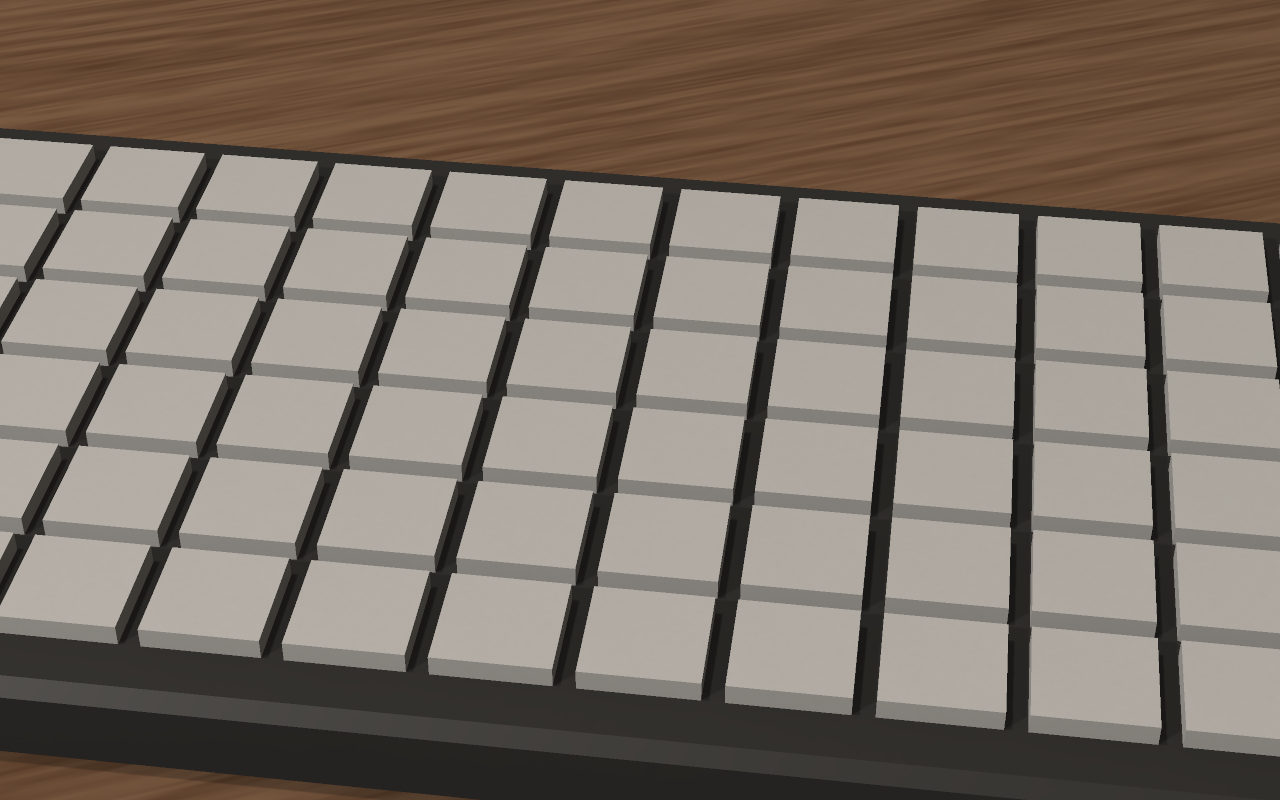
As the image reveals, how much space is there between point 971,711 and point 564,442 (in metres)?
0.074

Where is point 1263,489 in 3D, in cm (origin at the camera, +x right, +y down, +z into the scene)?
(8.6, 1.2, 33.9)

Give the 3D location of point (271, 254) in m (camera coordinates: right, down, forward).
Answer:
(-0.057, -0.023, 0.383)

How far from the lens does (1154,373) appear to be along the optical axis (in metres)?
0.364

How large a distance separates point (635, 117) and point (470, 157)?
0.105 ft

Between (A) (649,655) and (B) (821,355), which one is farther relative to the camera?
(B) (821,355)

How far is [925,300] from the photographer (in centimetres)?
37.4

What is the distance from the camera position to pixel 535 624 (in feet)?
1.043

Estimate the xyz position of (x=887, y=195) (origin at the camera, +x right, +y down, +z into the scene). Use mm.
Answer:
(40, -33, 401)

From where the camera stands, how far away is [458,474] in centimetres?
34.4

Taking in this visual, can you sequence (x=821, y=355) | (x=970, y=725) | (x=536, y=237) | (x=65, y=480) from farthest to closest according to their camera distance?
(x=536, y=237)
(x=821, y=355)
(x=65, y=480)
(x=970, y=725)

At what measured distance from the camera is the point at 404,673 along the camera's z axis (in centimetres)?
31.5

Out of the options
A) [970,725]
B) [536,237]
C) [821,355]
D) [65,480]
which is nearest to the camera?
[970,725]

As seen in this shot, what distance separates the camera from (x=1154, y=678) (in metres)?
0.310

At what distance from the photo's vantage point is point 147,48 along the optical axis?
1.528 feet

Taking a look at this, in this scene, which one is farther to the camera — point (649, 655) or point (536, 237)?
point (536, 237)

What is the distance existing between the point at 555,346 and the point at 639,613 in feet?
0.192

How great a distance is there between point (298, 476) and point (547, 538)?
0.122 ft

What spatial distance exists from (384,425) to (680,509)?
0.046 metres

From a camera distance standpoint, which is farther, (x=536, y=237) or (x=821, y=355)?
(x=536, y=237)

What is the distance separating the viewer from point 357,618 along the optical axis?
31.9 centimetres

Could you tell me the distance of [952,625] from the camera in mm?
318

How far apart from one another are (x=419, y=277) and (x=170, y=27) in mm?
121
